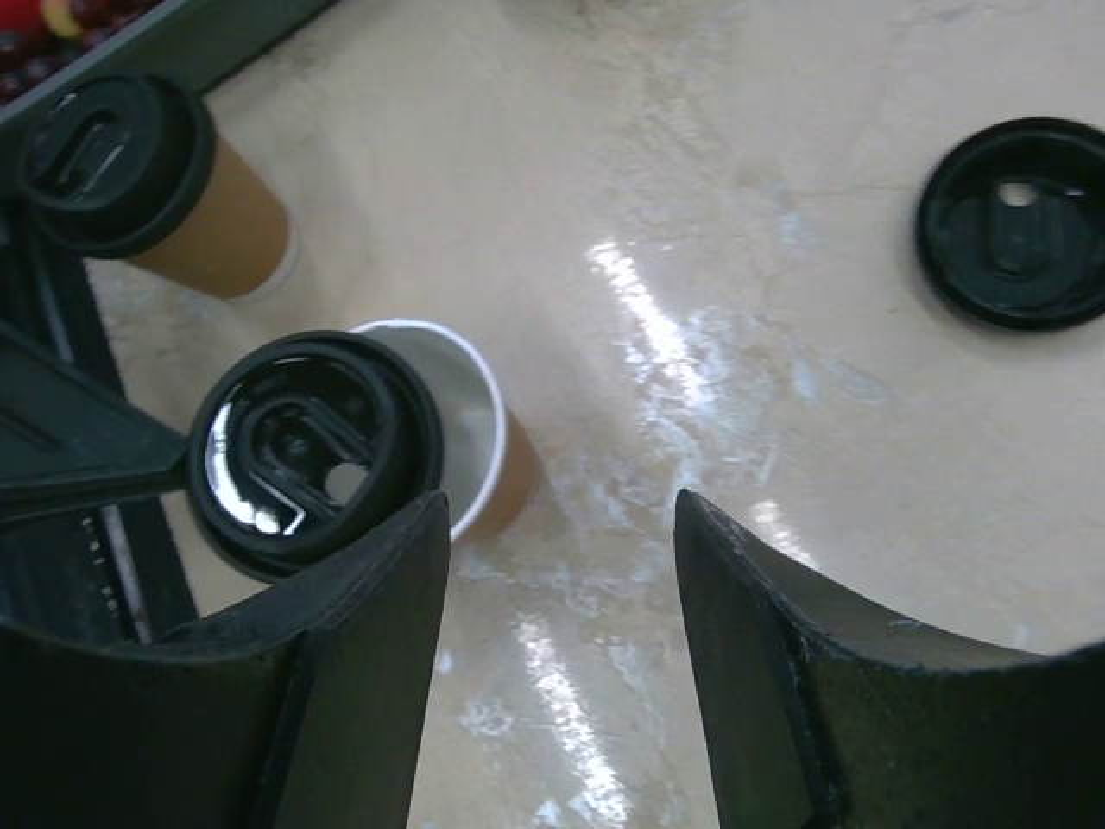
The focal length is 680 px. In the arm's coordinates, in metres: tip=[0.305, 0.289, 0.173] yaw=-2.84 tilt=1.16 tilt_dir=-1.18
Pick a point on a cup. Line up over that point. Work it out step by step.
Cup: at (128, 171)
Spot straight below the gripper: (635, 561)
Gap right in the picture ≈ -0.191 m
Gap up in the picture ≈ 0.150 m
Picture right, in the arm's axes = (cos(yaw), sin(yaw)) = (cos(-2.84), sin(-2.84)) = (-0.955, -0.297)
Picture up, in the arm's axes = (-sin(yaw), cos(yaw)) = (0.297, -0.955)
Move = gap right × picture right + gap up × picture up = -0.191 × (-0.955, -0.297) + 0.150 × (0.297, -0.955) = (0.227, -0.087) m
Goal = tip + move = (0.305, 0.289) + (0.227, -0.087) = (0.532, 0.202) m
Length of the move = √(0.227² + (-0.087)²) = 0.243 m
Lined up already (within 0.02 m)? 0.243 ≥ 0.02, so no
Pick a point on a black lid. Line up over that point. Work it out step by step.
Black lid: at (1010, 211)
Spot straight below the gripper: (635, 561)
Gap right in the picture ≈ 0.167 m
Gap up in the picture ≈ 0.143 m
Picture right, in the arm's axes = (cos(yaw), sin(yaw)) = (cos(-2.84), sin(-2.84)) = (-0.955, -0.297)
Picture up, in the arm's axes = (-sin(yaw), cos(yaw)) = (0.297, -0.955)
Move = gap right × picture right + gap up × picture up = 0.167 × (-0.955, -0.297) + 0.143 × (0.297, -0.955) = (-0.117, -0.186) m
Goal = tip + move = (0.305, 0.289) + (-0.117, -0.186) = (0.188, 0.103) m
Length of the move = √((-0.117)² + (-0.186)²) = 0.220 m
Lined up already (within 0.02 m)? 0.220 ≥ 0.02, so no
